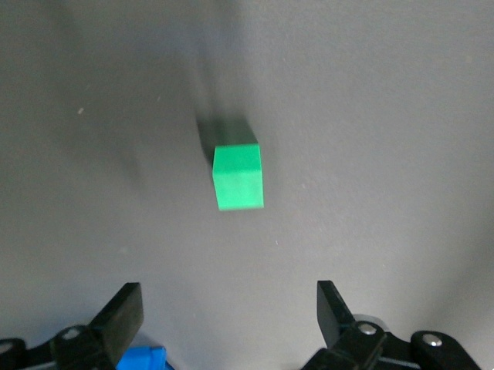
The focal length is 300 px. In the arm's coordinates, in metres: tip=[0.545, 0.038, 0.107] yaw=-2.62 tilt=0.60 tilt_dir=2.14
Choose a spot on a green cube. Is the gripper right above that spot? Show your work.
Green cube: pixel (238, 177)
Where the gripper would land: (231, 200)
Error right in the picture: about 0.006 m
Error up in the picture: about 0.022 m
Picture right, in the arm's axes = (cos(yaw), sin(yaw)) = (cos(-2.62), sin(-2.62)) = (-0.867, -0.498)
Picture up, in the arm's axes = (-sin(yaw), cos(yaw)) = (0.498, -0.867)
Move = error right * picture right + error up * picture up = 0.006 * (-0.867, -0.498) + 0.022 * (0.498, -0.867) = (0.006, -0.022) m
Goal = tip + move = (0.545, 0.038) + (0.006, -0.022) = (0.551, 0.016) m
Length of the move = sqrt(0.006^2 + (-0.022)^2) = 0.023 m
Lined up (within 0.02 m)? 0.023 >= 0.02, so no
